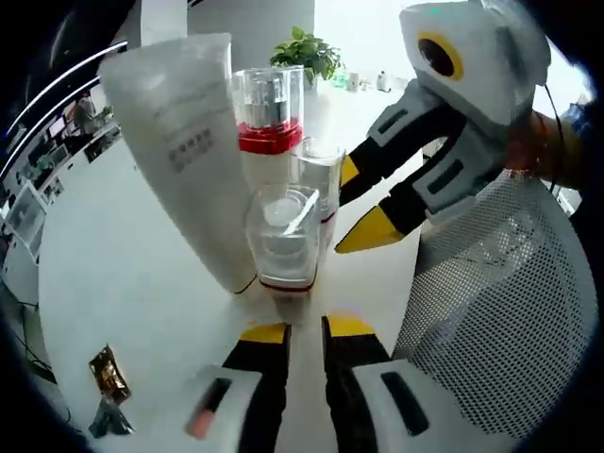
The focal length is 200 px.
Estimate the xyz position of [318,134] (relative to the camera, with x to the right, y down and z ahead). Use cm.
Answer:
(2.9, -20.5, 41.1)

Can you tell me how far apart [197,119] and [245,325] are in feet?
0.509

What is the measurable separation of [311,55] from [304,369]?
1130 mm

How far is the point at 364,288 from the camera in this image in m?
0.177

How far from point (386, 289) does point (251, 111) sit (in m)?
0.184

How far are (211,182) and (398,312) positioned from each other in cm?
18.1

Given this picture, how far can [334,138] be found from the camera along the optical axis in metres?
0.400

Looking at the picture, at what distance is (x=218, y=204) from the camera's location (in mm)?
87

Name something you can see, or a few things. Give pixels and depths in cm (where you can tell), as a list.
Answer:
- clear-capped bottle (282, 236)
- red-collared pump bottle (269, 123): 9.8 cm
- white table (123, 283)
- white tube (189, 142): 6.3 cm

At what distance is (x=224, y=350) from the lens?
0.133 meters

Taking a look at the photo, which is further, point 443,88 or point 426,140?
point 426,140

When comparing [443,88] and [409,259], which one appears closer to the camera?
[443,88]

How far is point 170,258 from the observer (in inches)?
7.47

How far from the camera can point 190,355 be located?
125 mm

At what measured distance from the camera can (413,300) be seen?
0.176 metres

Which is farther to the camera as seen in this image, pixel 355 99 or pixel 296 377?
pixel 355 99

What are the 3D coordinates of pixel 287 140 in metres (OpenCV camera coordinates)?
(-0.010, -0.049, 0.105)

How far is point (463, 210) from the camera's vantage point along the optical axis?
3.27 inches
